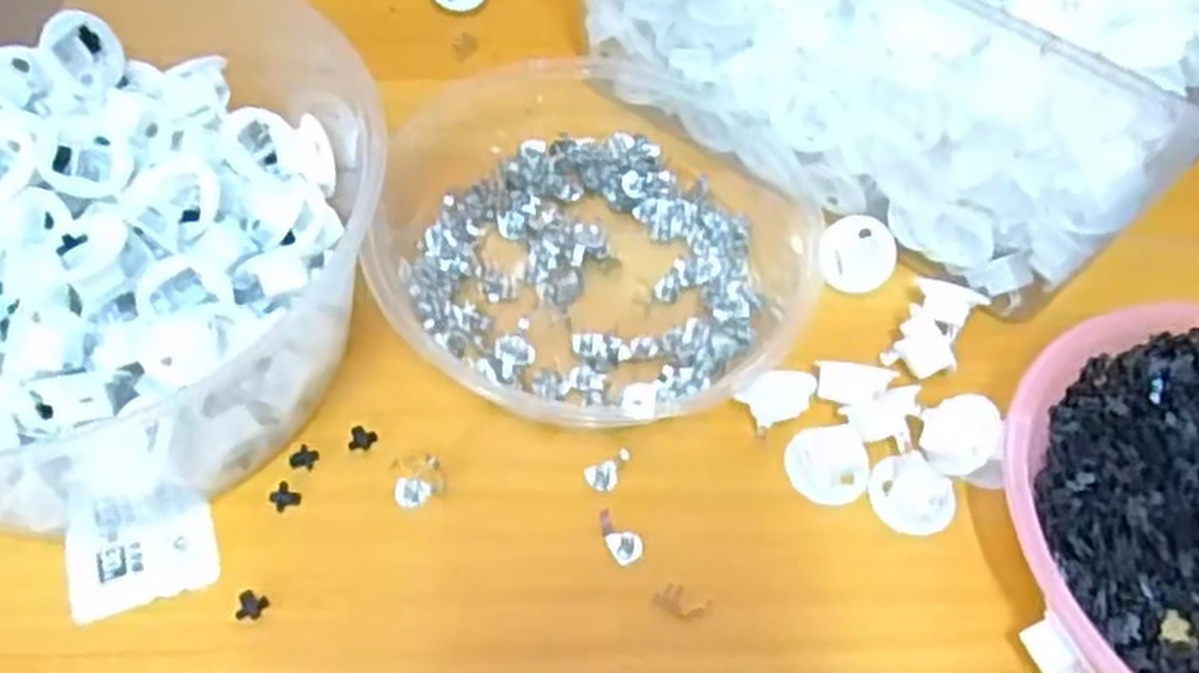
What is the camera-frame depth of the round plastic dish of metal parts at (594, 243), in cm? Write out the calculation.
Edges: (367, 240), (820, 240)
Physical size parallel to the image plane ≈ 19.9 cm
Apparent size = 820 - 367 = 453 px
Focal length ≈ 1010 px
Distance from the camera = focal length × physical size / apparent size = 1010 × 19.9 / 453 = 44.4 cm
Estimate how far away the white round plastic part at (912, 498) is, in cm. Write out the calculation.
Edges: (867, 493), (956, 493)
Physical size parallel to the image plane ≈ 3.4 cm
Apparent size = 956 - 867 = 89 px
Distance from the camera = focal length × physical size / apparent size = 1010 × 3.4 / 89 = 38.6 cm
